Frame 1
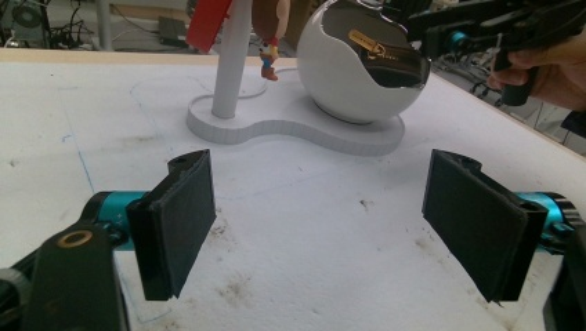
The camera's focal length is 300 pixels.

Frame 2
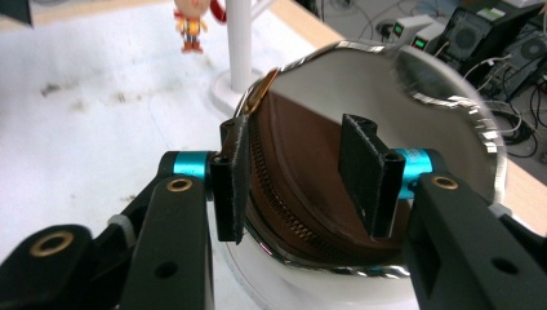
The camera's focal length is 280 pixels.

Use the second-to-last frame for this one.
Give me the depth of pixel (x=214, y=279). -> about 15.6 cm
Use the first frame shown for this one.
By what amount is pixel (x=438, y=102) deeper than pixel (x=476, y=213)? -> about 43.6 cm
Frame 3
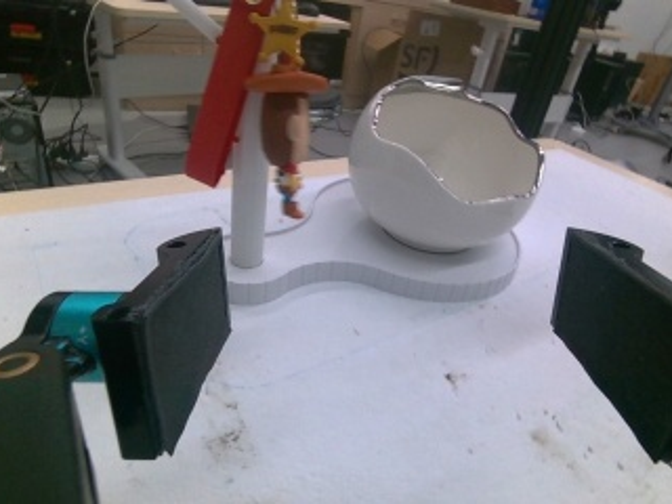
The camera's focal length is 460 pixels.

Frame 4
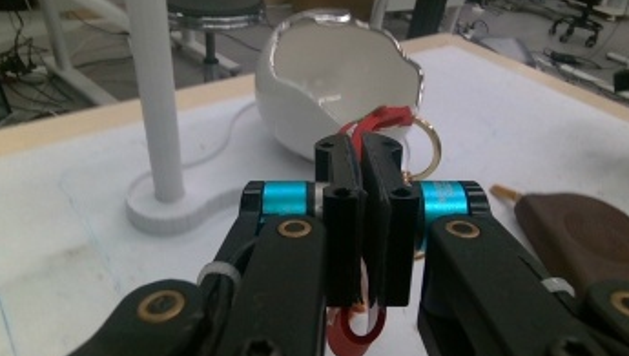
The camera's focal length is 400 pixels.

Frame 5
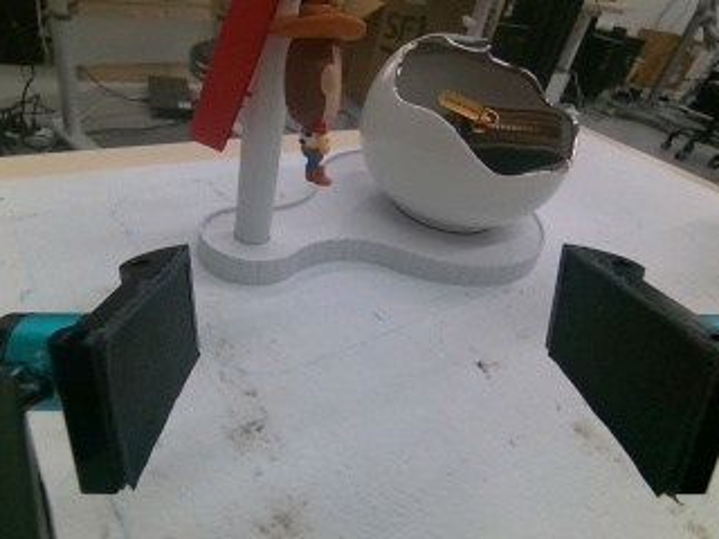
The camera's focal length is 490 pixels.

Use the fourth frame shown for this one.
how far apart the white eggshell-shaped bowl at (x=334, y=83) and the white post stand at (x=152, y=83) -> about 18.2 cm
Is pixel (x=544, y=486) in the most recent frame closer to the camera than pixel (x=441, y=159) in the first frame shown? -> no
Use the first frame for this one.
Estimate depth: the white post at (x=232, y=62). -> about 23.0 cm
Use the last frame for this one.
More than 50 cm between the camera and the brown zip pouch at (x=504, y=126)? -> no
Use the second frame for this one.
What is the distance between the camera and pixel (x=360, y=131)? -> about 9.9 cm
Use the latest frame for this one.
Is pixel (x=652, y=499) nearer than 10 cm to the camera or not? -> no
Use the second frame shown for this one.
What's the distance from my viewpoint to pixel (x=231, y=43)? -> about 23.3 cm
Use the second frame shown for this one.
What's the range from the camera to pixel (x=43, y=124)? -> about 24.9 cm
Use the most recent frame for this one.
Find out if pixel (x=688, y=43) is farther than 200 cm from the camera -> yes
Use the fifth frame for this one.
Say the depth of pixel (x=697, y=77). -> about 366.2 cm
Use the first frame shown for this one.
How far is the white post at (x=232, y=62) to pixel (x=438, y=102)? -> about 41.5 cm
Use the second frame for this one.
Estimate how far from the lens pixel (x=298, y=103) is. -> about 16.6 cm
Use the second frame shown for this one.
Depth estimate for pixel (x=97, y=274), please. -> about 5.4 cm
